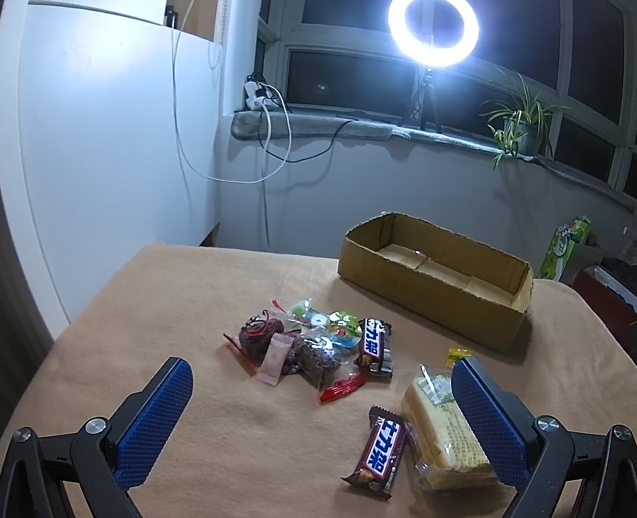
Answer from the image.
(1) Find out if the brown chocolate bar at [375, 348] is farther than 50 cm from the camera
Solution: no
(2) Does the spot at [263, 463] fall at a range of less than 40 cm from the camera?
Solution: yes
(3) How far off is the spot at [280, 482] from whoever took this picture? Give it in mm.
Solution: Looks like 181 mm.
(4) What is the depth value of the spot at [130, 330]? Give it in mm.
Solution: 296 mm, roughly.
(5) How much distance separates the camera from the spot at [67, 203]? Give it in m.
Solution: Maybe 0.278 m.
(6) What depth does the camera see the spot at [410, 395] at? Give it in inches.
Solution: 8.6 in from the camera.
